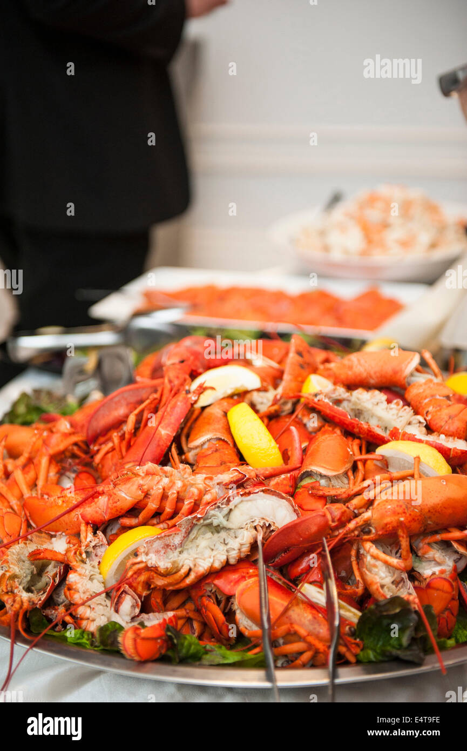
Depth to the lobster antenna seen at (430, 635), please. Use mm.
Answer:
607 mm
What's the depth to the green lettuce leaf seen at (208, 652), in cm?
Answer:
63.2 cm
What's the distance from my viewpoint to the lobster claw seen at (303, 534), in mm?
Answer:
636 mm
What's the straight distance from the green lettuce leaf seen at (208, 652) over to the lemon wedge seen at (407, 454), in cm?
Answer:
23.2 cm
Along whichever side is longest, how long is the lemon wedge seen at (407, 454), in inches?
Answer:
2.6 in
